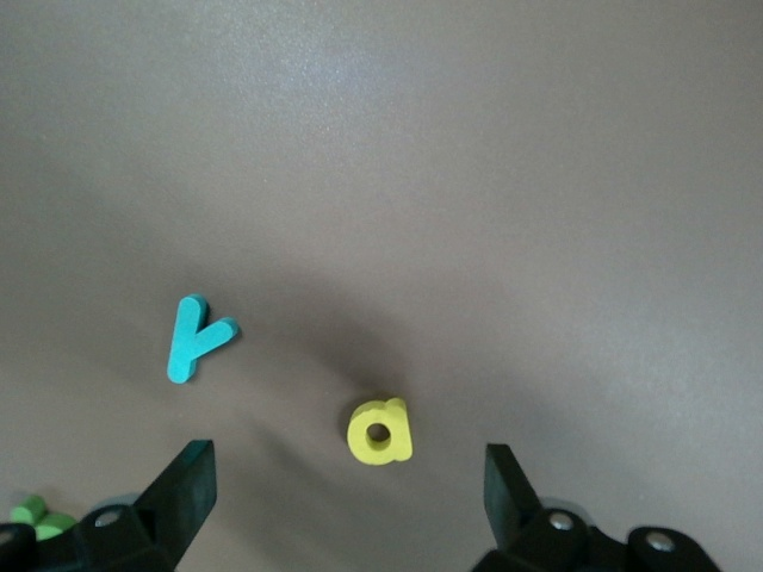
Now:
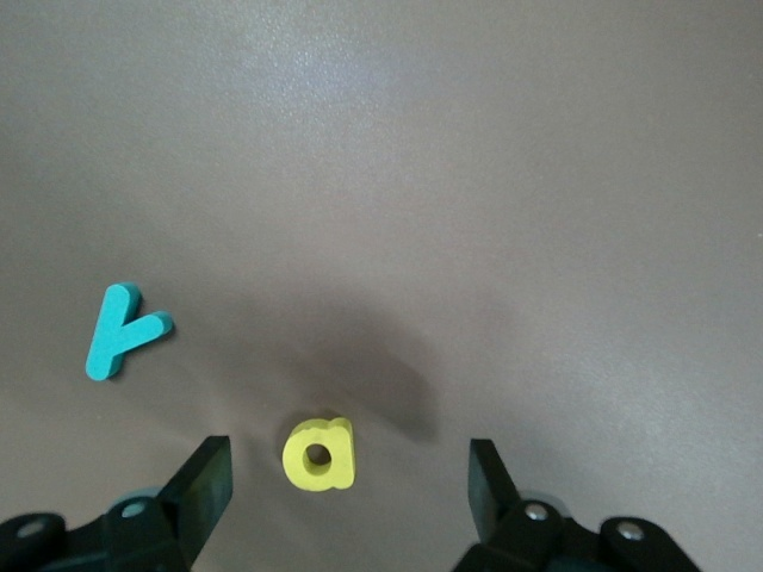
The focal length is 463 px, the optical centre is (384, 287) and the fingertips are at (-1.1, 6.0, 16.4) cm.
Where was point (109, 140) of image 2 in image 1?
[166, 167]
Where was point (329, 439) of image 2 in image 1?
[387, 418]
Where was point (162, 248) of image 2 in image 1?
[223, 261]
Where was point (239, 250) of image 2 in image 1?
[291, 257]
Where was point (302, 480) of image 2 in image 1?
[366, 456]
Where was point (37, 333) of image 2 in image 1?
[121, 346]
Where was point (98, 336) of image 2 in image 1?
[175, 344]
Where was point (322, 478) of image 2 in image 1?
[384, 453]
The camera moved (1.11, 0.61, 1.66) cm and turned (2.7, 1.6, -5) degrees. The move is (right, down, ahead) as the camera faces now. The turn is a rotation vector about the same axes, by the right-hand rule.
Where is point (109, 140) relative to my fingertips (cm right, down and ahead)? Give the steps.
In image 1: (166, 167)
Lens distortion: small
With the camera's turn undone = (166, 167) rotated by (-2.7, -1.6, 5) degrees = (163, 170)
Parallax in x = 163 - 109 = 54 px
Pixels from centre = 163 - 384 = -221 px
Depth = (focal length × move right - pixels from centre × move ahead) / parallax = (463 × 1.11 - (-221) × 1.66) / 54 = (513.93 - (-366.86)) / 54 = 880.79 / 54 = 16.3 cm
Right of the camera ≈ -9.8 cm
Down from the camera ≈ -5.3 cm
Offset = (right, down, depth) - fingertips = (-9.8, -5.3, 16.3) - (-1.1, 6.0, 16.4) = (-8.7, -11.3, -0.1) cm
Is that point where the fingertips would close? no
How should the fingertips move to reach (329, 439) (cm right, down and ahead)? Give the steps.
In image 1: (387, 418)
Lens distortion: small
With the camera's turn undone = (387, 418) rotated by (-2.7, -1.6, 5) degrees = (361, 441)
Parallax in x = 361 - 329 = 32 px
Pixels from centre = 361 - 384 = -23 px
Depth = (focal length × move right - pixels from centre × move ahead) / parallax = (463 × 1.11 - (-23) × 1.66) / 32 = (513.93 - (-38.18)) / 32 = 552.11 / 32 = 17.3 cm
Right of the camera = (x - centre x) × depth / focal length = (329 - 384) × 17.3 / 463 = -2.1 cm
Down from the camera = (y - centre y) × depth / focal length = (439 - 287) × 17.3 / 463 = 5.7 cm
Offset = (right, down, depth) - fingertips = (-2.1, 5.7, 17.3) - (-1.1, 6.0, 16.4) = (-1.0, -0.3, 0.9) cm
Is that point where the fingertips would close? maybe
